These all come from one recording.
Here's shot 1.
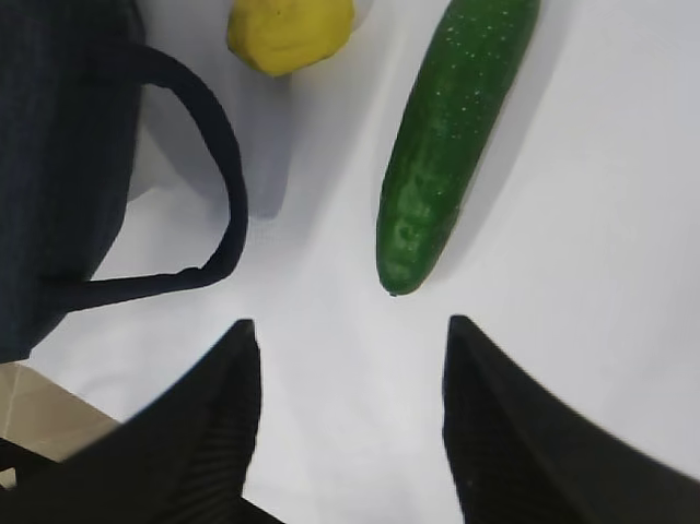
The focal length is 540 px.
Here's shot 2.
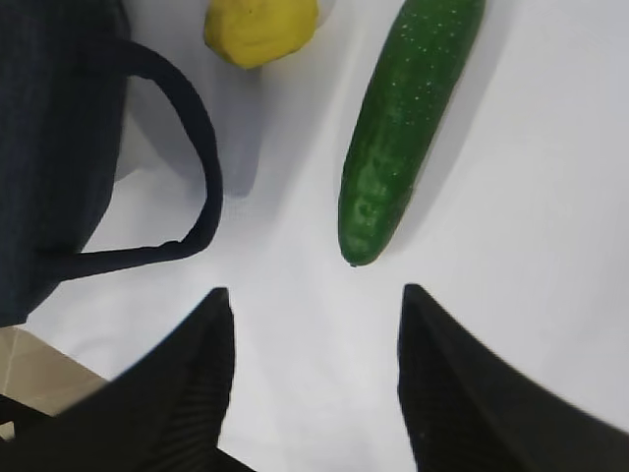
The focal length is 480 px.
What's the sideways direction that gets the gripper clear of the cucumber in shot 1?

left

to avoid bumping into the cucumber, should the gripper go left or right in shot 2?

left

